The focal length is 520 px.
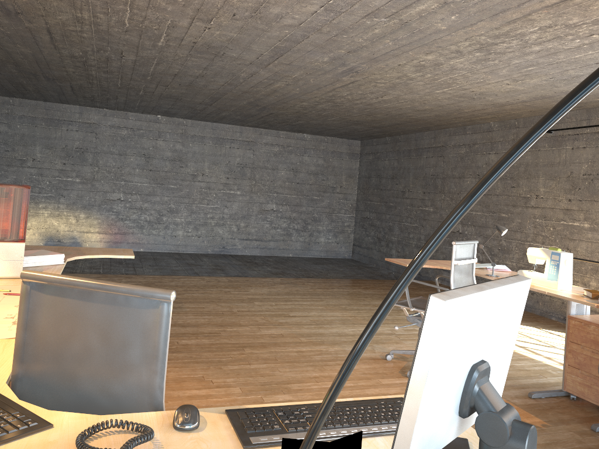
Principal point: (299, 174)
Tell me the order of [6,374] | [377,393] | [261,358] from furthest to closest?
[261,358] > [377,393] > [6,374]

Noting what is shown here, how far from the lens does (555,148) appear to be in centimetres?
638

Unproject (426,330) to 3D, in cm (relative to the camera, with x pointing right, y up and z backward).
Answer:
(21, -26, -85)

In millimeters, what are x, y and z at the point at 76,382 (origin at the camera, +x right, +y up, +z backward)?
(-561, -525, -1301)

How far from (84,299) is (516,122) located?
22.3 feet

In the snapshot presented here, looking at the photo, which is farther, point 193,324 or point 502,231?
point 193,324

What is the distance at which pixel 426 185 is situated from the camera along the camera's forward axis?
8.90m

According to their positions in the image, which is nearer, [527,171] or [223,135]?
[527,171]

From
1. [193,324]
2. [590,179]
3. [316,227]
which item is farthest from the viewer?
[316,227]

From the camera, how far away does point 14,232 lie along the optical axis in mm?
3220

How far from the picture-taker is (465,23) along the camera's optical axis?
3513 mm

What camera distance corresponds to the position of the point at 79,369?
51.2 inches

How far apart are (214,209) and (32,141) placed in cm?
348

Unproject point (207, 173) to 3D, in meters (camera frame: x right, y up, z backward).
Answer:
(-1.81, 0.02, -10.21)

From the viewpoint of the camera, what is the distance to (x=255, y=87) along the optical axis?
633cm

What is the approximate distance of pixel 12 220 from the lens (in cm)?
343

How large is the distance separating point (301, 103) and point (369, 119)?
1473mm

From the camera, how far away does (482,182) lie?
0.61 m

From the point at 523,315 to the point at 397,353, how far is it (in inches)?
115

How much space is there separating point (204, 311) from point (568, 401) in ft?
10.7

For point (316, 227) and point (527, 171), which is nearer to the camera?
point (527, 171)

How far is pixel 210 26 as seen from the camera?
4050 mm

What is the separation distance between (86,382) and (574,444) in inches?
110
